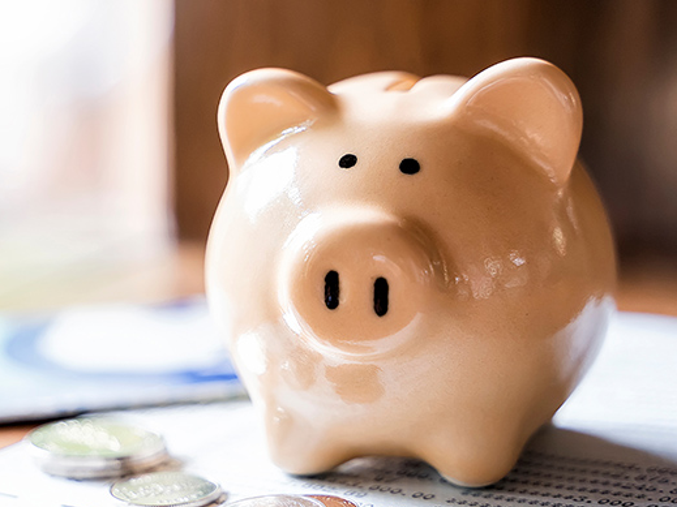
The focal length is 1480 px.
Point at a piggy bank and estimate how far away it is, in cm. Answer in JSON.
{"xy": [408, 262], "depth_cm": 24.9}
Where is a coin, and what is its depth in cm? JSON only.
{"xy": [94, 447], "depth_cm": 29.6}
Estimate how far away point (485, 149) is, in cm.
26.4
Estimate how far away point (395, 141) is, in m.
0.264
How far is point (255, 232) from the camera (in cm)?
27.0
